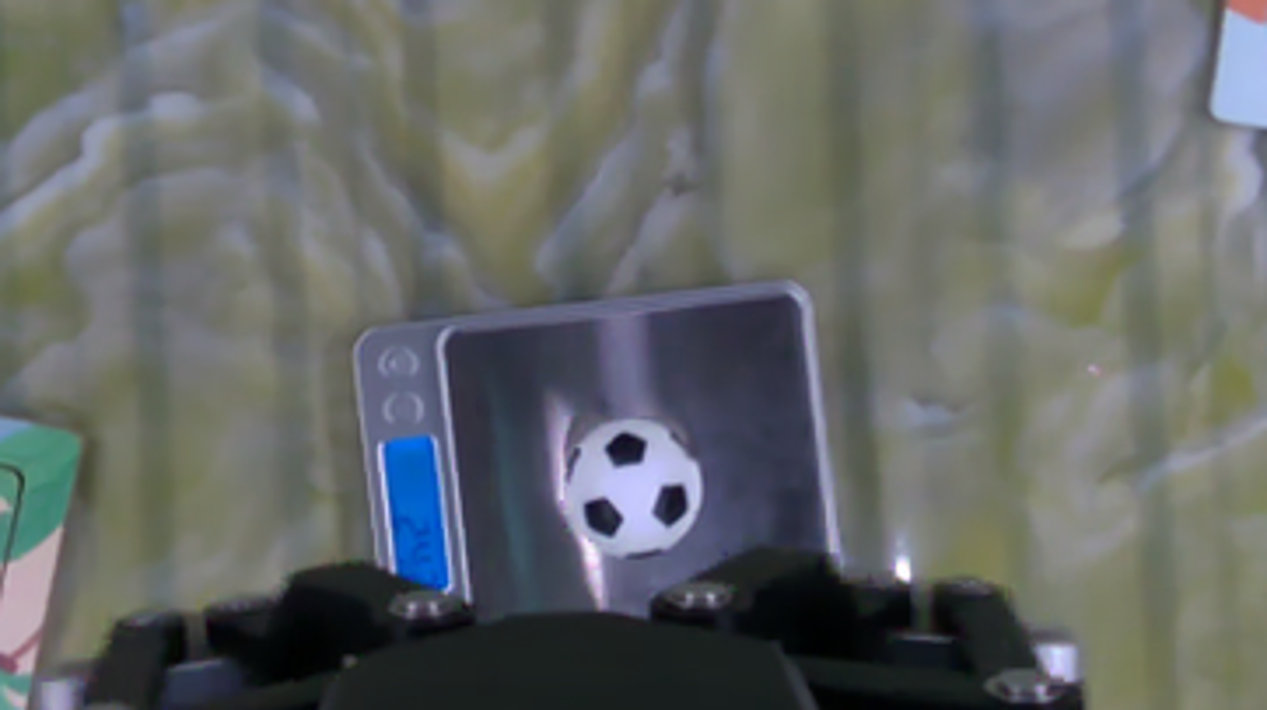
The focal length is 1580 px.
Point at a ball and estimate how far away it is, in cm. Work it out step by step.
Location: (635, 470)
Opposite edges: (565, 489), (701, 489)
Size in the image = 701 - 565 = 136 px
Physical size ≈ 3.7 cm
Distance = focal length * physical size / size in the image = 1580 * 3.7 / 136 = 43.0 cm
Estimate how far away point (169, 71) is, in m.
0.443
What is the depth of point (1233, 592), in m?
0.446
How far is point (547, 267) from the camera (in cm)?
44.5
